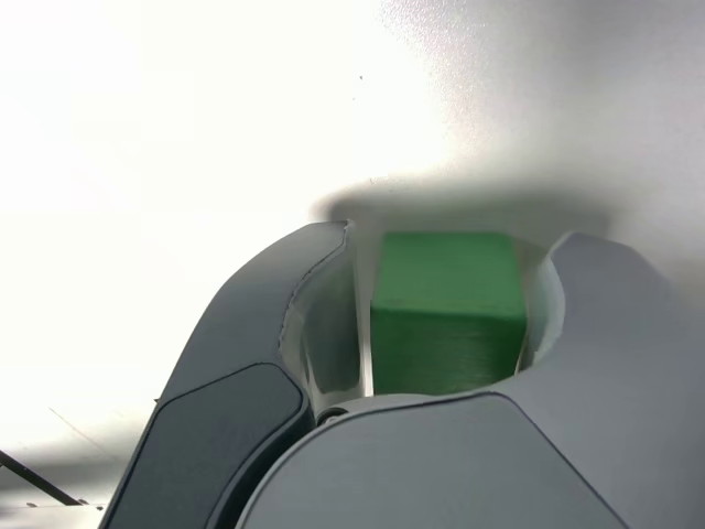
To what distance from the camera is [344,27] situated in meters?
0.108

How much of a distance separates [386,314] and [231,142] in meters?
0.072

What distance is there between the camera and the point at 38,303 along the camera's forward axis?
19.8cm

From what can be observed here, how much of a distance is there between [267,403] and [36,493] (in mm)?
403

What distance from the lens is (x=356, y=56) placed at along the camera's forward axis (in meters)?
0.112

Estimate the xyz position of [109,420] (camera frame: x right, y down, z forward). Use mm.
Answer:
(-143, 93, 254)

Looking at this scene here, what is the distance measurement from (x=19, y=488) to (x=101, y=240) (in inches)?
12.30

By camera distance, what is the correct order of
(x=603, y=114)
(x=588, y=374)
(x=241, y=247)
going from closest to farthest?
1. (x=588, y=374)
2. (x=603, y=114)
3. (x=241, y=247)

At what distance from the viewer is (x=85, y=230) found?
166 millimetres

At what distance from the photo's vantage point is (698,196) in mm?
120

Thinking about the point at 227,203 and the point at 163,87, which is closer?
the point at 163,87

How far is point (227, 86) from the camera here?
0.403 feet

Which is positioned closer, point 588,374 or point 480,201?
point 588,374

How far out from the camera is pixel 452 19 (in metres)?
0.104

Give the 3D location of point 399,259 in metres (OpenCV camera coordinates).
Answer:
(0.015, -0.002, 0.127)

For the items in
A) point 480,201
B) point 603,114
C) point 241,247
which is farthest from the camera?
point 241,247

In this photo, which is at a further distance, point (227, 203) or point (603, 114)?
point (227, 203)

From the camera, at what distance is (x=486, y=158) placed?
123mm

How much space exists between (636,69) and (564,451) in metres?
0.097

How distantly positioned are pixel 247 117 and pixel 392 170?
4.6 centimetres

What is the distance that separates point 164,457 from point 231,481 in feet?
0.039

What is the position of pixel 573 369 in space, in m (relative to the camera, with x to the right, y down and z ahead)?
(0.033, 0.015, 0.063)

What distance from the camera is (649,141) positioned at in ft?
0.370
